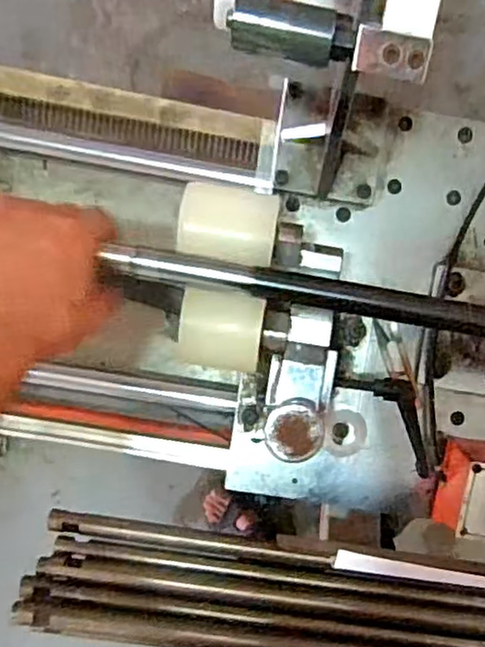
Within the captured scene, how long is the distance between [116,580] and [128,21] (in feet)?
4.130

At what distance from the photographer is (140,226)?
795 mm

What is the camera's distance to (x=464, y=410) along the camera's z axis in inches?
25.53

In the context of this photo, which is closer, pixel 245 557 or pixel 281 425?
pixel 281 425

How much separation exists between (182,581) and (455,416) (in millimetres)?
328

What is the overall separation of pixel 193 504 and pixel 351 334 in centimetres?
96.2

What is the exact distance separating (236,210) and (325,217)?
0.549 ft

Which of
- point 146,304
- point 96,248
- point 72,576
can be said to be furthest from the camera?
point 146,304

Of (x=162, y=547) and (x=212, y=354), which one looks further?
(x=162, y=547)

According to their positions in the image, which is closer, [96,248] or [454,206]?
[96,248]

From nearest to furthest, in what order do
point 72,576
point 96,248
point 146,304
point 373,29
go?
point 373,29, point 96,248, point 72,576, point 146,304

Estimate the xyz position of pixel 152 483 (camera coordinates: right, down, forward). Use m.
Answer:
(-0.206, 0.370, 1.491)

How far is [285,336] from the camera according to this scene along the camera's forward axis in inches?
20.31

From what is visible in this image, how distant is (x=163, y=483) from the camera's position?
149.4cm

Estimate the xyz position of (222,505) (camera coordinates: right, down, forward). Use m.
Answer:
(-0.046, 0.411, 1.435)

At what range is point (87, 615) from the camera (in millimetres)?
618

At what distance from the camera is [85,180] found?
78.4 cm

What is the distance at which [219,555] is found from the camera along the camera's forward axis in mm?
650

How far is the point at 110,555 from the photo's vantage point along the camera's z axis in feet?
2.105

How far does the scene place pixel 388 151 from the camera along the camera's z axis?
0.658 m

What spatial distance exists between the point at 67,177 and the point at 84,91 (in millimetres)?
91

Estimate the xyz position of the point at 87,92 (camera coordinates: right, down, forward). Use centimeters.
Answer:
(-16.2, -24.2, 76.5)

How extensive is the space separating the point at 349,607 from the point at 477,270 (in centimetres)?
36.8
